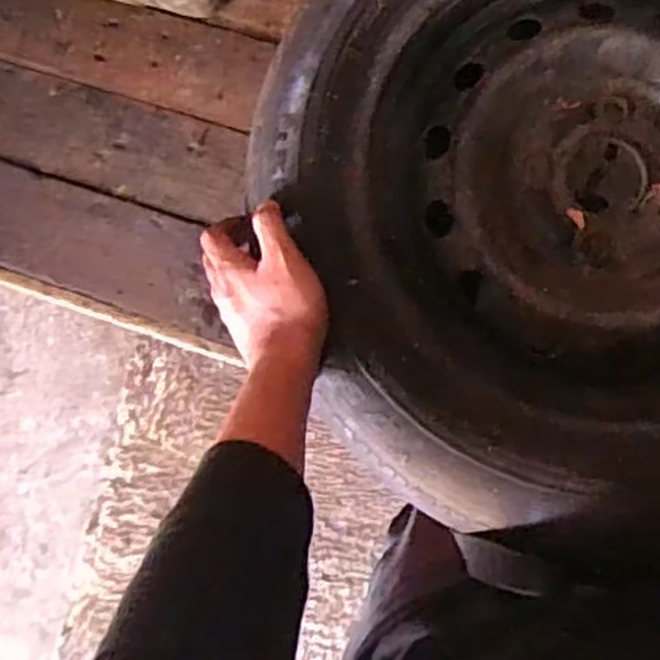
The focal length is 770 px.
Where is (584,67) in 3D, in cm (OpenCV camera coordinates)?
(19.9, -20.4, 55.5)

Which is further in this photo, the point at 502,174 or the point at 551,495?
the point at 502,174

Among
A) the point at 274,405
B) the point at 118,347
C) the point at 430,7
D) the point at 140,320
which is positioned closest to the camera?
the point at 274,405

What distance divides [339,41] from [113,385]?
110.4cm

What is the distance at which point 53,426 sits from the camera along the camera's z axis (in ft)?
5.272

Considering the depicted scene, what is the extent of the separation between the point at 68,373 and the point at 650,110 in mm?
1269

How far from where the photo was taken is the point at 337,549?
55.13 inches

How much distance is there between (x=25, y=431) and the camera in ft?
5.329

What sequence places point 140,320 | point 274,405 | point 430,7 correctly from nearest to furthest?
point 274,405 < point 430,7 < point 140,320

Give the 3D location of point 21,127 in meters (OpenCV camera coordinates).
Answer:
(-0.307, -0.209, 0.799)

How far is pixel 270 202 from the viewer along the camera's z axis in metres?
0.553

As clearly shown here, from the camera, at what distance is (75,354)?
1.555 m

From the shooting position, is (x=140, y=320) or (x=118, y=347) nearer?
(x=140, y=320)

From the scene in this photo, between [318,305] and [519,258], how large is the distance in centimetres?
16.5

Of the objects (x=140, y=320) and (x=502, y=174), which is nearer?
(x=502, y=174)

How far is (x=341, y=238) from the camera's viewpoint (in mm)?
564

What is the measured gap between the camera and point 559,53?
1.807 feet

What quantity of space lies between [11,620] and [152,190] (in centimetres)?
113.1

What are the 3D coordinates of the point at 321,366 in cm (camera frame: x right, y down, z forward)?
(-0.3, 2.1, 55.9)

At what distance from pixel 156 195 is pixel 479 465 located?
0.419 metres

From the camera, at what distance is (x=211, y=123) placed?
76.5cm

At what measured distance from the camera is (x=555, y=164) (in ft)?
1.896

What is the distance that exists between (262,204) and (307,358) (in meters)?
0.119
